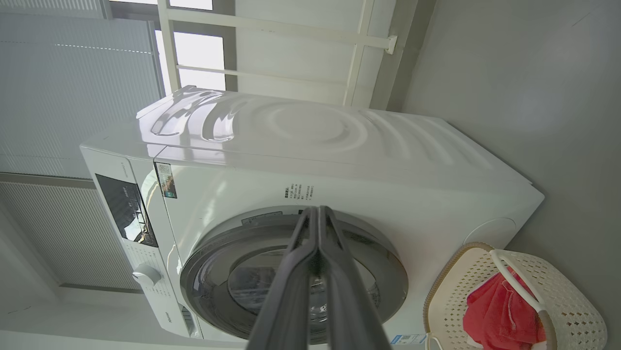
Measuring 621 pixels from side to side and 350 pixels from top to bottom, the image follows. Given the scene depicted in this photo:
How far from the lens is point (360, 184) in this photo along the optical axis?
15.39 inches

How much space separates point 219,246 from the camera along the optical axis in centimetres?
41.4

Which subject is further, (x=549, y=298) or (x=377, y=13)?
(x=377, y=13)

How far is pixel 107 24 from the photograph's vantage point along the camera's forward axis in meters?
1.206

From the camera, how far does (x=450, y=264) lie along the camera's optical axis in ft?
1.642

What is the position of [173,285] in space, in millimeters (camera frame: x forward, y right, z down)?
(538, -309, 210)

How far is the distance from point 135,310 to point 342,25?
275.0 cm

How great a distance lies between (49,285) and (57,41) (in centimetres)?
219.4

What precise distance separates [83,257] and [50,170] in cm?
85.3

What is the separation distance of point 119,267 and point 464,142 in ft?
9.019

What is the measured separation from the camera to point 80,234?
6.332ft

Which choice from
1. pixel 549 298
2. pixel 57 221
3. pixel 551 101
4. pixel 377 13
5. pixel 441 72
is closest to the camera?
pixel 549 298

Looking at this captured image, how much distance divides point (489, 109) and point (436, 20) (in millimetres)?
500

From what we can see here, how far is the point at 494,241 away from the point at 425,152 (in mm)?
231

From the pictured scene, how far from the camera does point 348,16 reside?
3.550 ft

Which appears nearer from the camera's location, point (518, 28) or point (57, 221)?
point (518, 28)

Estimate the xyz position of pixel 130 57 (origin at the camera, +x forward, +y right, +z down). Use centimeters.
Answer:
(129.7, -99.9, -75.9)

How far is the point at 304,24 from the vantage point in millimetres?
1105

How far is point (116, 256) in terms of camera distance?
2053 mm

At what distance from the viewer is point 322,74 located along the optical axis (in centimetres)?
131.1

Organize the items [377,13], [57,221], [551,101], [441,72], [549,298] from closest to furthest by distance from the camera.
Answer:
[549,298] → [551,101] → [441,72] → [377,13] → [57,221]

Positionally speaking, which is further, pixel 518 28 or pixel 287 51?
pixel 287 51

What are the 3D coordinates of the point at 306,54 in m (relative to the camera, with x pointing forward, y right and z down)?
(1.255, -0.015, -0.734)
